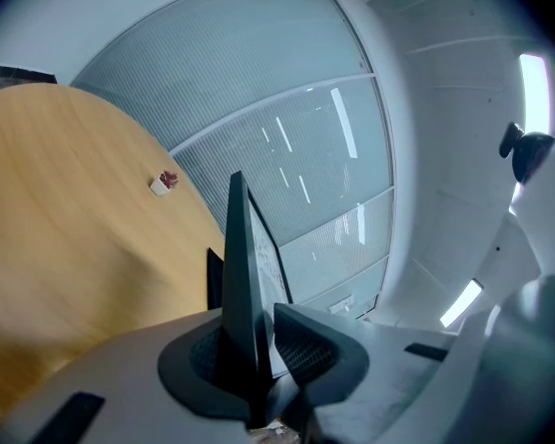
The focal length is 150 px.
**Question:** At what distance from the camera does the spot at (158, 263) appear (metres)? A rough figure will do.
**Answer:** The camera is 0.27 m from the spot at (158, 263).

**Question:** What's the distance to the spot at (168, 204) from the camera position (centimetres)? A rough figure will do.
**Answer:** 42 cm.

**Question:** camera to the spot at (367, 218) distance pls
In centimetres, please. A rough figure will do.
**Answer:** The depth is 157 cm.

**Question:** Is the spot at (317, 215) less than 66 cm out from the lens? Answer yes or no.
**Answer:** no

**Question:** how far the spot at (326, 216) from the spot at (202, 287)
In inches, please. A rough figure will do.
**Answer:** 49 in

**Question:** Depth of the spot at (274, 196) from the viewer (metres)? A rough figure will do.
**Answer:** Roughly 1.18 m from the viewpoint.

